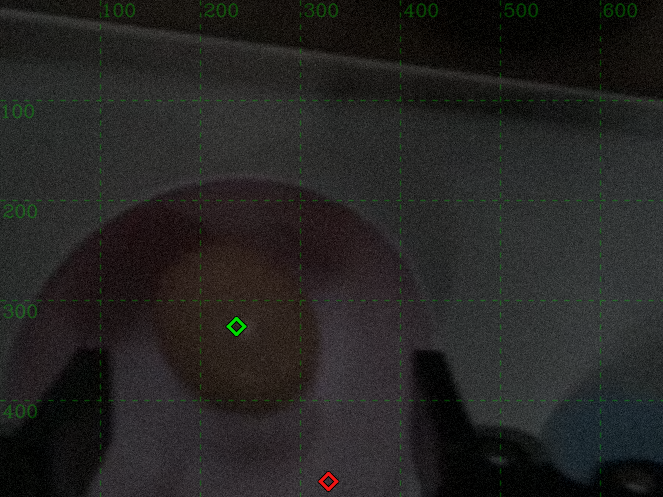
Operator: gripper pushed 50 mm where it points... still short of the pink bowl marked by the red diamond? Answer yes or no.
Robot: Yes.
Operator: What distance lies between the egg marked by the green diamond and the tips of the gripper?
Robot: 18 mm.
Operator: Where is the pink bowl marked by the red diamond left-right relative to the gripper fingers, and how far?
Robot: 15 mm to the right.
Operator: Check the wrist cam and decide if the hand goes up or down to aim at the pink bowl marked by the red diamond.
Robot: Down.
